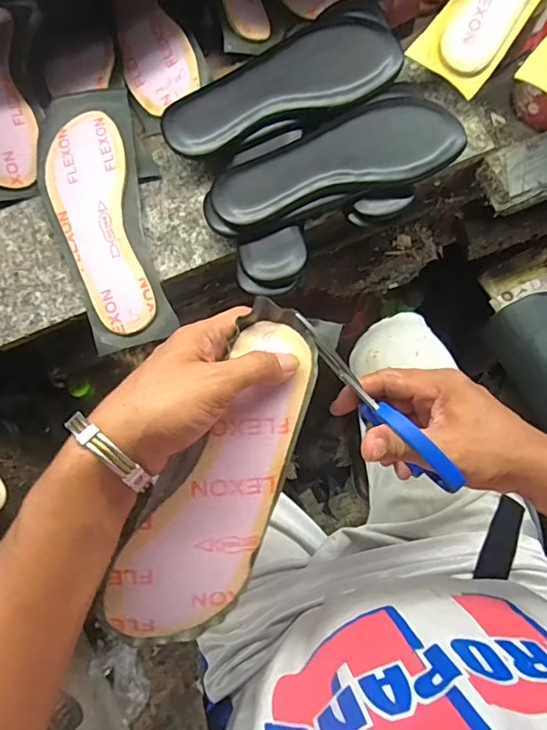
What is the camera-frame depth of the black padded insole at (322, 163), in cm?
49.1
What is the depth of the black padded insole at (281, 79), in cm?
50.5
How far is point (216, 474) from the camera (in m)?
0.338
